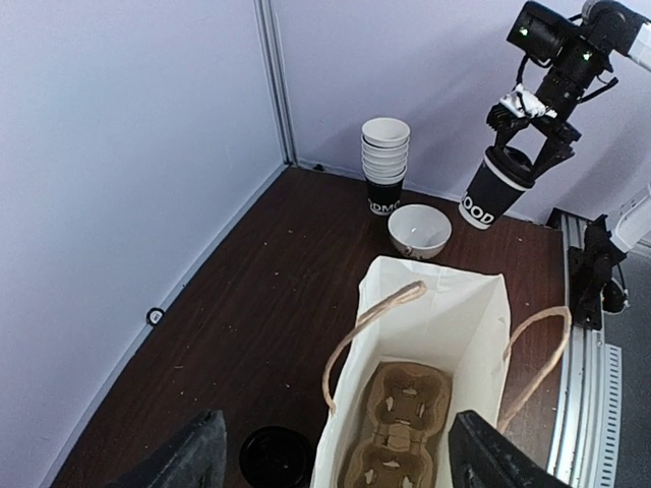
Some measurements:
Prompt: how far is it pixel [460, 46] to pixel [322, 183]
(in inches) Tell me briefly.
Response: A string stretched from pixel [460, 46] to pixel [322, 183] would measure 17.6 inches.

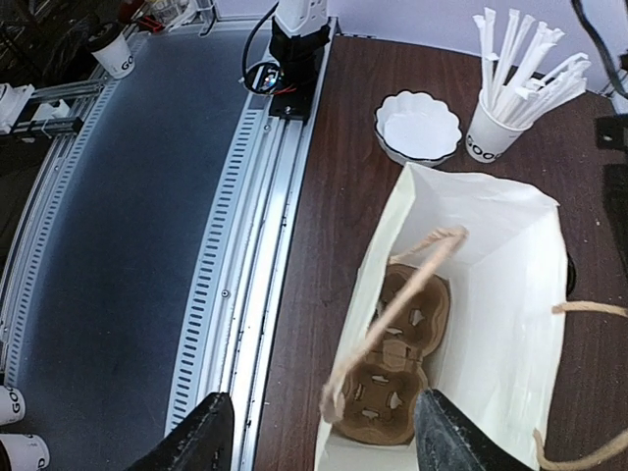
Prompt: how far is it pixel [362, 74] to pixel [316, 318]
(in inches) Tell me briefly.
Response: A string stretched from pixel [362, 74] to pixel [316, 318] would measure 17.3 inches.

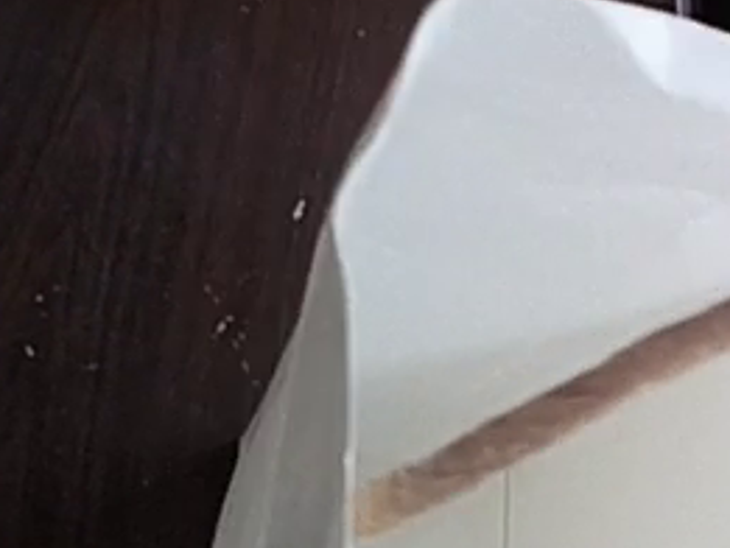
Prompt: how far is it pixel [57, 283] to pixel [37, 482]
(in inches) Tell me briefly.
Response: A string stretched from pixel [57, 283] to pixel [37, 482] would measure 3.1 inches.

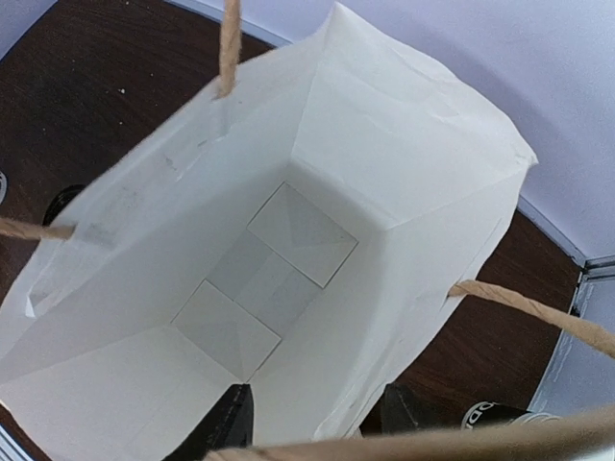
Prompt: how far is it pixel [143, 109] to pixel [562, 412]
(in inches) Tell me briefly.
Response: A string stretched from pixel [143, 109] to pixel [562, 412] would measure 29.5 inches.

